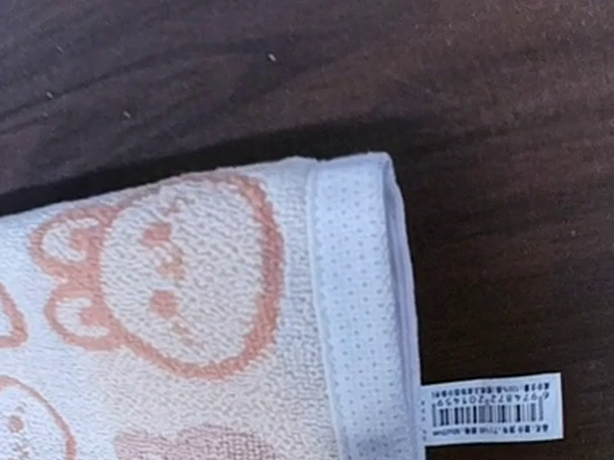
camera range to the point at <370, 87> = 13.4 cm
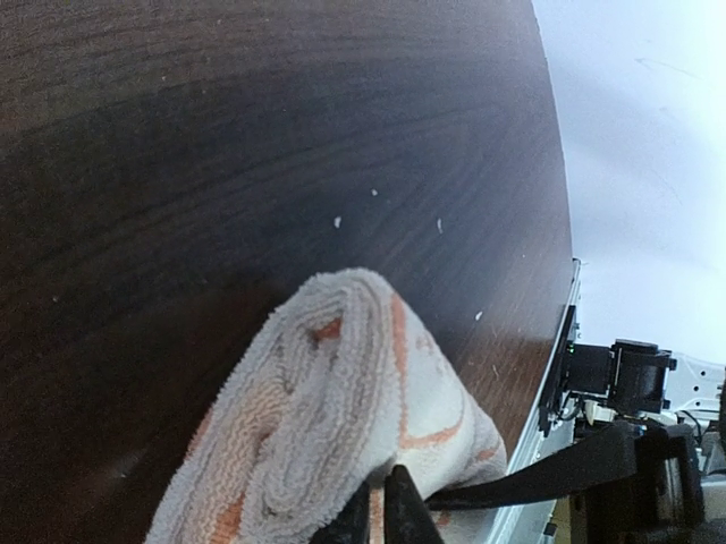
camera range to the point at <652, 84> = 37.1 cm
